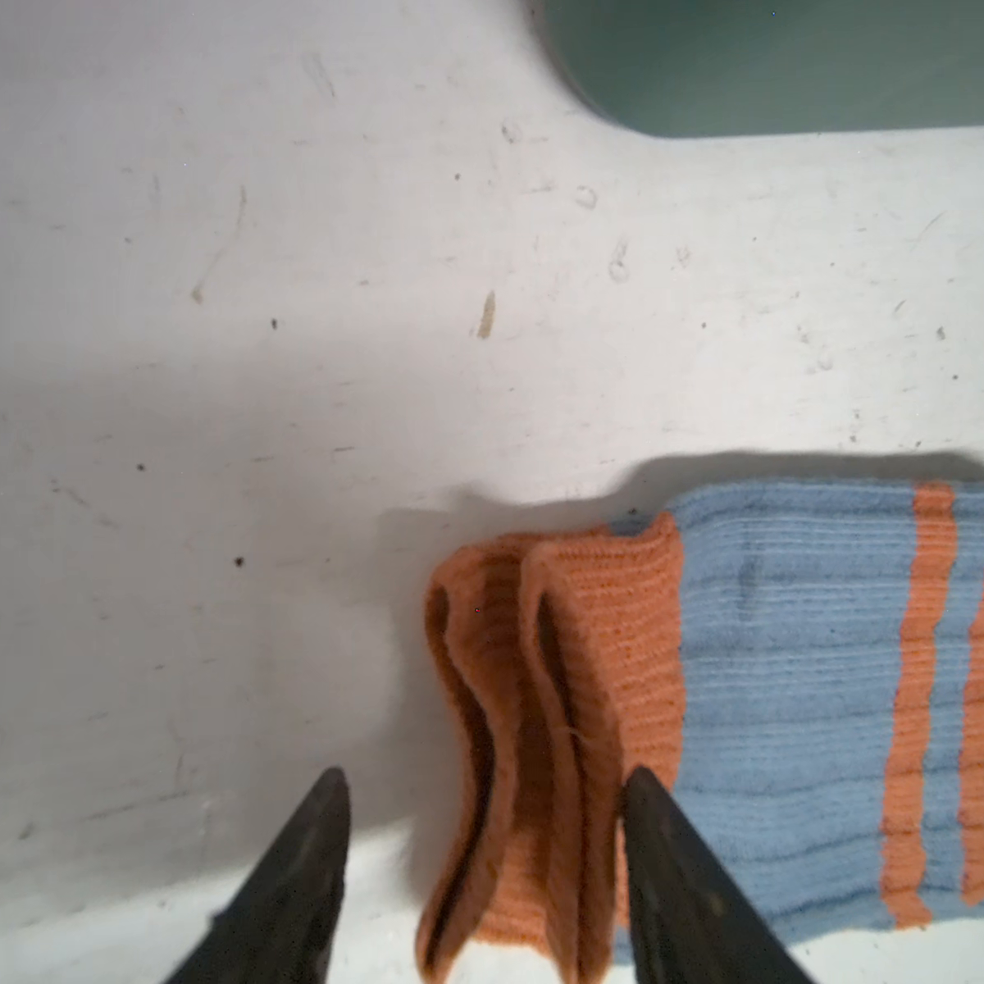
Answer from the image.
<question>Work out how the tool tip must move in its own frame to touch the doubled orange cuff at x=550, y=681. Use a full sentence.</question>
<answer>The gripper-frame move from the fingertips to the doubled orange cuff at x=550, y=681 is 0.5 inches to the right, 0.7 inches up and 0.3 inches forward.</answer>
